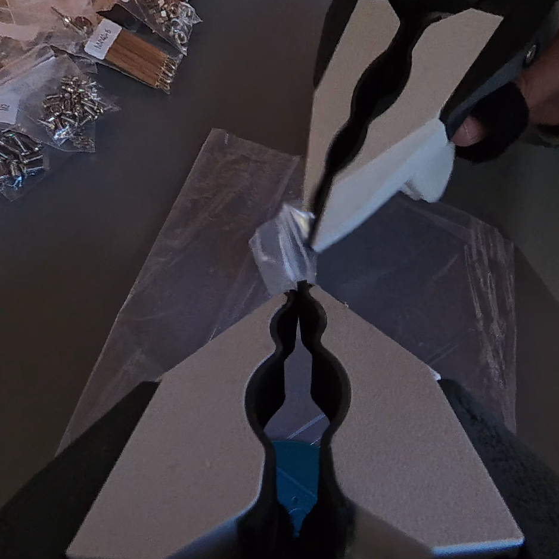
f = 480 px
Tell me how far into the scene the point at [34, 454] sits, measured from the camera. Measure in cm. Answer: Somewhere near 16.9 centimetres.
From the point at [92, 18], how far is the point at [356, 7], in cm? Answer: Around 15.1 centimetres, point to point.
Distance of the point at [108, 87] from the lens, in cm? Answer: 27.6 centimetres.
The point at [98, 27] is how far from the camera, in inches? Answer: Approximately 11.1 inches.
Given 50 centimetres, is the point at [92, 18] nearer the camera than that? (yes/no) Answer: yes
